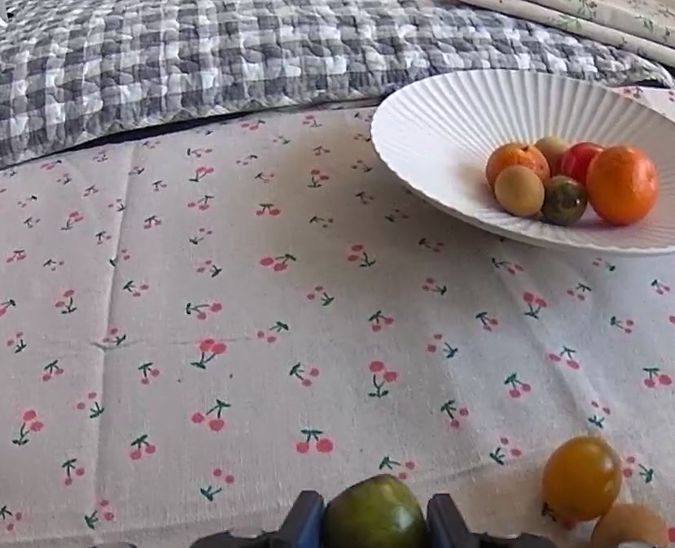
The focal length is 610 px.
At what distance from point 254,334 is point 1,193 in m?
0.248

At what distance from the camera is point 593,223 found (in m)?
0.314

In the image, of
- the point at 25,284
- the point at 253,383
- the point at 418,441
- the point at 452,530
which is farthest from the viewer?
the point at 25,284

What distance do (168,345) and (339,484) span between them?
10.6 centimetres

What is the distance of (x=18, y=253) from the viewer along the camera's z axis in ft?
1.082

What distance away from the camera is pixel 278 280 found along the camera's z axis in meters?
0.300

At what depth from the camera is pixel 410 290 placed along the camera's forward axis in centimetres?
28.8

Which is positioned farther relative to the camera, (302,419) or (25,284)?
(25,284)

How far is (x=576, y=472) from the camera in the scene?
0.609 feet

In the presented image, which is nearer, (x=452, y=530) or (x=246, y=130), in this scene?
(x=452, y=530)

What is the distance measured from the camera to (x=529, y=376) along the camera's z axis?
0.244 metres

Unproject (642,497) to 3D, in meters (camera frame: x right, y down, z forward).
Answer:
(0.114, 0.081, 0.195)

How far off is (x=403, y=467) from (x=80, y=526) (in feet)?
0.407

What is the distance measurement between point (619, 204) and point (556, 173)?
0.209 ft

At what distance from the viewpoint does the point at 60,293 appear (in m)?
0.298

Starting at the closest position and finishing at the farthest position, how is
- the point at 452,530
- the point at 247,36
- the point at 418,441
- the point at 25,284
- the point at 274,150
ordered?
the point at 452,530 → the point at 418,441 → the point at 25,284 → the point at 274,150 → the point at 247,36

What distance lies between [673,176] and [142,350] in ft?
1.038

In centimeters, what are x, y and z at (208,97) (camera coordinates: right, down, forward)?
(-9.6, -13.3, 43.1)

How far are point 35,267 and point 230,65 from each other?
0.699 feet

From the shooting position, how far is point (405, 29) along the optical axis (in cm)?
47.0

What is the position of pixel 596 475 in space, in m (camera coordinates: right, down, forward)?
(0.088, 0.066, 0.183)

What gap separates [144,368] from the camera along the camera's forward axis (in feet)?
0.841

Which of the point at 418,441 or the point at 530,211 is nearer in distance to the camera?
the point at 418,441
